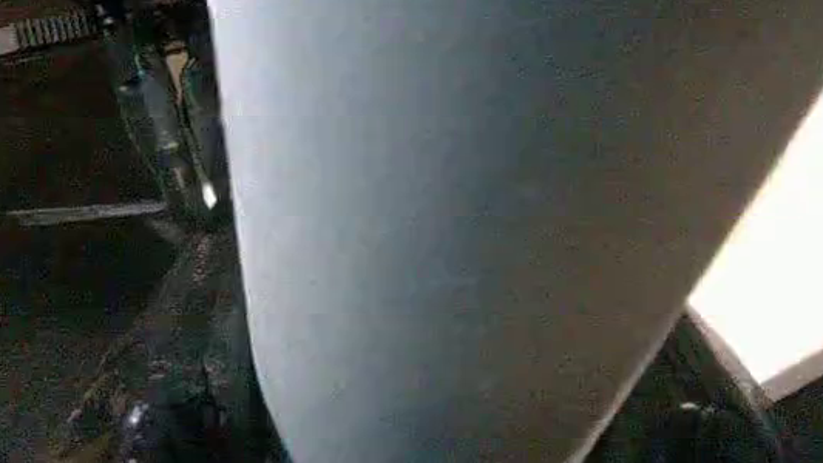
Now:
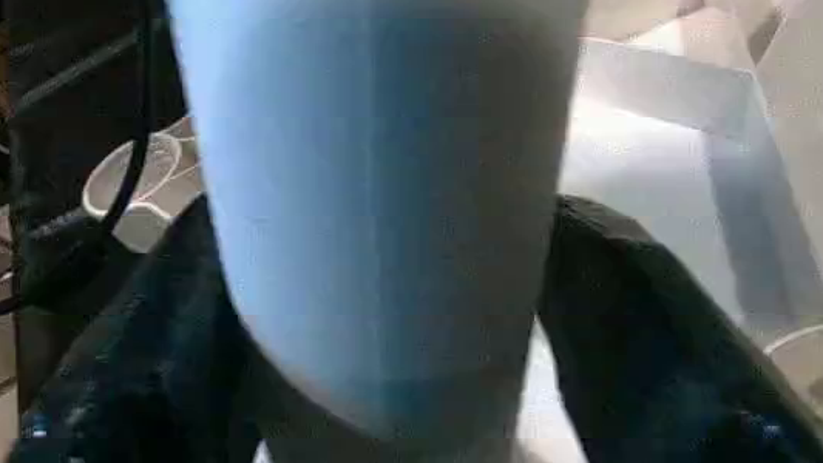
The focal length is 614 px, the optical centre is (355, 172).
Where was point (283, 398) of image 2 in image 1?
on the gripper
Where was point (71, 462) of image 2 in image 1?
on the gripper
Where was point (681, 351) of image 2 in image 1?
on the gripper
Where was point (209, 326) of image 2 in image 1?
on the gripper
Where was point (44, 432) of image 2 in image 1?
on the gripper
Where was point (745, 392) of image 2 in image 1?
on the gripper
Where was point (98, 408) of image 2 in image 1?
on the gripper
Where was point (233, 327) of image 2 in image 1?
on the gripper
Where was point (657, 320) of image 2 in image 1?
on the gripper
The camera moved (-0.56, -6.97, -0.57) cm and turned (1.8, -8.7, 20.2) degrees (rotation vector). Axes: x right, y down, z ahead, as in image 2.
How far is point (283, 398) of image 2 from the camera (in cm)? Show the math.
Match in image 1: it moves with the camera, so can't triangulate
Estimated depth ~ 7.2 cm
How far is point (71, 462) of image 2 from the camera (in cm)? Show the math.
Match in image 1: it moves with the camera, so can't triangulate
Estimated depth ~ 5.0 cm
